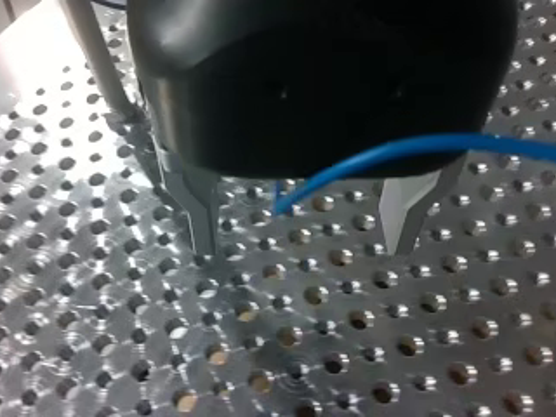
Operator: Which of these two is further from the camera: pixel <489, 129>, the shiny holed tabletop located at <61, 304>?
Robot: pixel <489, 129>
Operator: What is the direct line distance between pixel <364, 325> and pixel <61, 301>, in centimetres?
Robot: 12.4 centimetres
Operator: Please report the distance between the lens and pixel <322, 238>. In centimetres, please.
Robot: 22.5 centimetres
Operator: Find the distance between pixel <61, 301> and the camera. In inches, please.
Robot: 8.5 inches
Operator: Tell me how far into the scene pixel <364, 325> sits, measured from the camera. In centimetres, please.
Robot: 20.7 centimetres
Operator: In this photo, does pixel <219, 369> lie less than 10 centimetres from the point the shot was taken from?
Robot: no
